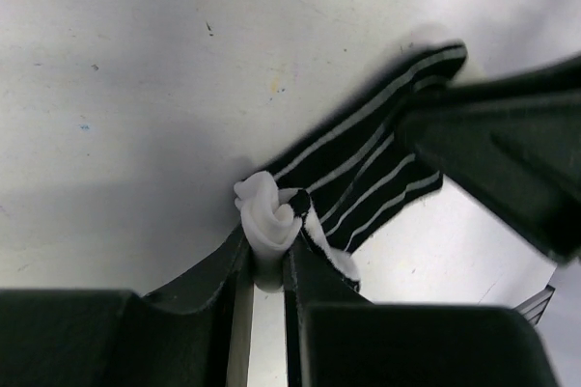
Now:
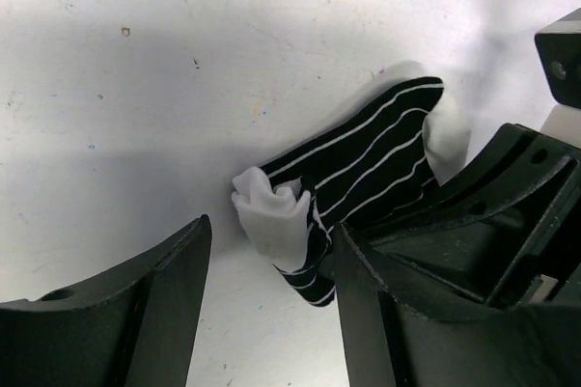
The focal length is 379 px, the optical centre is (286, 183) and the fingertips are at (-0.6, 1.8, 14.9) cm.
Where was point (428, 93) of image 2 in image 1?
[449, 63]
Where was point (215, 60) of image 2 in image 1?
[232, 26]
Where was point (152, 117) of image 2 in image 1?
[157, 93]
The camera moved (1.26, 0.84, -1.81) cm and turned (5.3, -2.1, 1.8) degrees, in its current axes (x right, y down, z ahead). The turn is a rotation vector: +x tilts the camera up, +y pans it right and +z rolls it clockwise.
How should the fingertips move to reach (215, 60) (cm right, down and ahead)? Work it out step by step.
Same point in image 1: (232, 26)
Lens distortion: small
Corrected for the turn = (232, 26) rotated by (-5.3, 2.1, -1.8) degrees = (243, 68)
Parallax in x = 243 - 215 = 28 px
Pixels from centre = 243 - 286 = -43 px
Depth = (focal length * move right - pixels from centre * move ahead) / parallax = (379 * 1.26 - (-43) * (-1.81)) / 28 = (477.54 - 77.83) / 28 = 399.71 / 28 = 14.3 cm
Right of the camera = (x - centre x) * depth / focal length = (215 - 286) * 14.3 / 379 = -2.7 cm
Down from the camera = (y - centre y) * depth / focal length = (60 - 183) * 14.3 / 379 = -4.6 cm
From the fingertips = (right, down, depth) - fingertips = (-2.7, -4.6, 14.3) - (-0.6, 1.8, 14.9) = (-2.1, -6.4, -0.6) cm
Between the fingers? no
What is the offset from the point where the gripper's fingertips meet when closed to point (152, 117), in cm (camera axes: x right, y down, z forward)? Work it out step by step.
Same point in image 1: (157, 93)
Lens distortion: small
Corrected for the turn = (157, 93) rotated by (-5.3, 2.1, -1.8) degrees = (172, 134)
Parallax in x = 172 - 152 = 20 px
Pixels from centre = 172 - 286 = -114 px
Depth = (focal length * move right - pixels from centre * move ahead) / parallax = (379 * 1.26 - (-114) * (-1.81)) / 20 = (477.54 - 206.34) / 20 = 271.2 / 20 = 13.6 cm
Right of the camera = (x - centre x) * depth / focal length = (152 - 286) * 13.6 / 379 = -4.8 cm
Down from the camera = (y - centre y) * depth / focal length = (117 - 183) * 13.6 / 379 = -2.4 cm
From the fingertips = (right, down, depth) - fingertips = (-4.8, -2.4, 13.6) - (-0.6, 1.8, 14.9) = (-4.2, -4.2, -1.3) cm
Between the fingers? no
